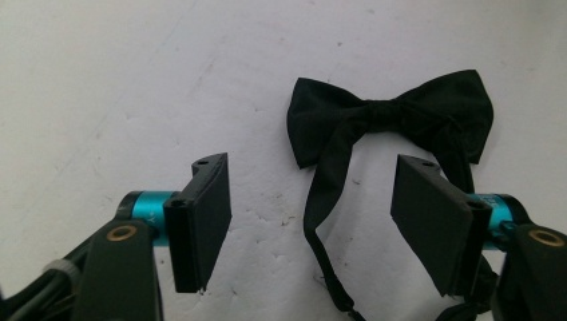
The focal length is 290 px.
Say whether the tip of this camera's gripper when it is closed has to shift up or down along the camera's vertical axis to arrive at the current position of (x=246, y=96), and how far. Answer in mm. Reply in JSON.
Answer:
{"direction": "up", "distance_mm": 45}

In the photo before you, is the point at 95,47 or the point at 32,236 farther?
the point at 95,47

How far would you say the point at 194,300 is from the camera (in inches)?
5.36

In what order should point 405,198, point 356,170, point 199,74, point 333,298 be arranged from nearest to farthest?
point 405,198, point 333,298, point 356,170, point 199,74

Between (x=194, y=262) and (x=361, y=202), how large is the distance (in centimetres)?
9.4

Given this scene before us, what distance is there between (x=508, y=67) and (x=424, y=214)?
13.3cm

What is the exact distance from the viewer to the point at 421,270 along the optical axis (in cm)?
13.1

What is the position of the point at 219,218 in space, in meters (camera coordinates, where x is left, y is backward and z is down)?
(0.020, -0.092, 0.018)

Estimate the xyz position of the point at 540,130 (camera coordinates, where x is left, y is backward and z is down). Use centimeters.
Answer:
(-13.2, -14.8, -1.6)

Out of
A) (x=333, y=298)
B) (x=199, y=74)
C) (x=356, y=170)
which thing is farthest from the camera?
(x=199, y=74)

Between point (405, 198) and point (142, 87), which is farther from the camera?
point (142, 87)

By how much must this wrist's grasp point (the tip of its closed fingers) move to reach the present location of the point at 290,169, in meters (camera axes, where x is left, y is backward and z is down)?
(0.006, -0.040, -0.003)

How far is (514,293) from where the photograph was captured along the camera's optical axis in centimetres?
6.2

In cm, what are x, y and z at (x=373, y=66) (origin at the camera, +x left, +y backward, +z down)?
(-5.2, -16.9, -5.5)

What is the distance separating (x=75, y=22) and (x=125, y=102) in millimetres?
82

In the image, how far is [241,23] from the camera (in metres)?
0.19

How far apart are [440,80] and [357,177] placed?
6.5 cm

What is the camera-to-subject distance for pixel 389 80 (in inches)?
6.49

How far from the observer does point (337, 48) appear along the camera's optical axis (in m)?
0.17

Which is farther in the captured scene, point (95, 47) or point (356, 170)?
point (95, 47)

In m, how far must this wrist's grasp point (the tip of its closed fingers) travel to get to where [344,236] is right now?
0.04

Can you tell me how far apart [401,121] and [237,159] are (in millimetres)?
87

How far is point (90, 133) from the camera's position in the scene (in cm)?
17.1

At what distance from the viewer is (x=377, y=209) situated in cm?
14.2

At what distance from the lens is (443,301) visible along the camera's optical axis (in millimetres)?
127

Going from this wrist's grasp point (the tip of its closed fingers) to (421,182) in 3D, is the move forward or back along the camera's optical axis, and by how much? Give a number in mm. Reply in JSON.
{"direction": "back", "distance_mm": 27}

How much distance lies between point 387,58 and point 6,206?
0.23 meters
